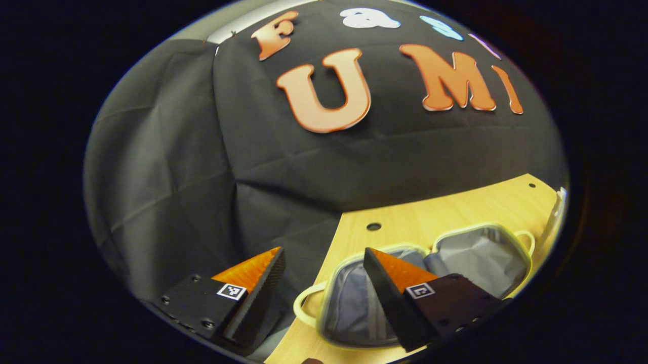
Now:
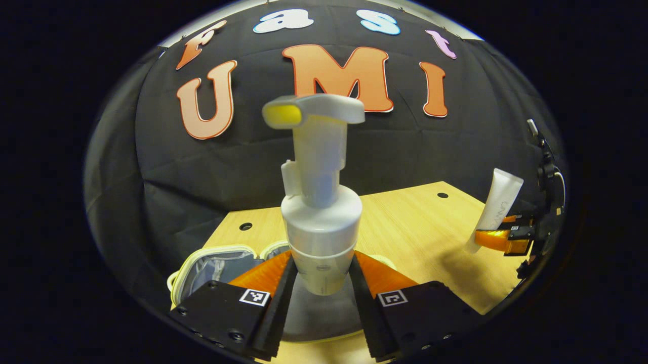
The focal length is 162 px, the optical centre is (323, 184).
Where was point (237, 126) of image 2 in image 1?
[370, 118]
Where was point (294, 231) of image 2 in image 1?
moved
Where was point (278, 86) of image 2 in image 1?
[408, 80]
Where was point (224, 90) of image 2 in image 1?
[353, 78]
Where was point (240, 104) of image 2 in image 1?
[374, 94]
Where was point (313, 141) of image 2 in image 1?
moved
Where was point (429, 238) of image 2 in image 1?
[530, 221]
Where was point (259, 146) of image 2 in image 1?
[399, 140]
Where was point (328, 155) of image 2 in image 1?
moved
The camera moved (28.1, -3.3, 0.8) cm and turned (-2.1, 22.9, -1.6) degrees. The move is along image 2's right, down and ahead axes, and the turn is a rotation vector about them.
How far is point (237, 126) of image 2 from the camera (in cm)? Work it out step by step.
In image 1: (370, 118)
Lens distortion: too large to triangulate
Depth by eye ≈ 47.7 cm
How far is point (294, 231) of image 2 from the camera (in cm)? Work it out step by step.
In image 1: it moved, so can't triangulate
Depth by eye ≈ 8.5 cm
